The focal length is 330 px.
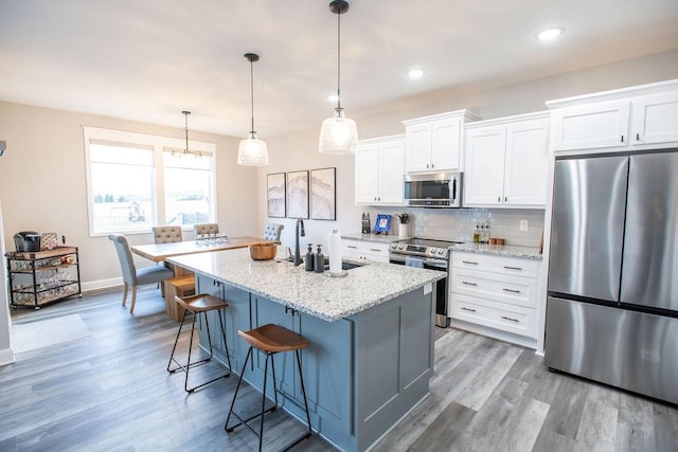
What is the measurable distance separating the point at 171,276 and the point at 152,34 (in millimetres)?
3002

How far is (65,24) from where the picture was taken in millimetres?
2410

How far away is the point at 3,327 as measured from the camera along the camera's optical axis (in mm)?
2863

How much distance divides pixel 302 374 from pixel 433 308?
1.05 m

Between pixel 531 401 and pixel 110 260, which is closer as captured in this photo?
pixel 531 401

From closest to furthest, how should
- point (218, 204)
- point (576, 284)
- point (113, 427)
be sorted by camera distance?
1. point (113, 427)
2. point (576, 284)
3. point (218, 204)

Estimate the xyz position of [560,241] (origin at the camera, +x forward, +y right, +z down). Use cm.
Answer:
(269, 184, 13)

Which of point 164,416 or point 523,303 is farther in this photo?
point 523,303

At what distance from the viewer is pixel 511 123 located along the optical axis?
131 inches

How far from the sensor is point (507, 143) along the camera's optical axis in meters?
3.37

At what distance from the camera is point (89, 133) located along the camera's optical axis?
4.96m

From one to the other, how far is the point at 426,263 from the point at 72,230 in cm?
515

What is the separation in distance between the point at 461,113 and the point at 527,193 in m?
1.11

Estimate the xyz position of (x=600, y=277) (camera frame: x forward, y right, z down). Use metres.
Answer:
(2.52, 2.02, 0.40)

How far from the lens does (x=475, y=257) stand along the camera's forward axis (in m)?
3.41

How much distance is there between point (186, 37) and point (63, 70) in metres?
1.70

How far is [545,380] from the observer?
8.61ft

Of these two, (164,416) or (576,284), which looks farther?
(576,284)

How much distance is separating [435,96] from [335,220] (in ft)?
8.31

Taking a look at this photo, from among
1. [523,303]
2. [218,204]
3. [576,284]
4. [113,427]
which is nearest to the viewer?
[113,427]

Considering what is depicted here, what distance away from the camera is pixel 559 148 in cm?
273

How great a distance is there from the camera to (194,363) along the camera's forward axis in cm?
290

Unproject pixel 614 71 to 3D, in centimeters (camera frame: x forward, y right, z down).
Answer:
(304, 257, -144)
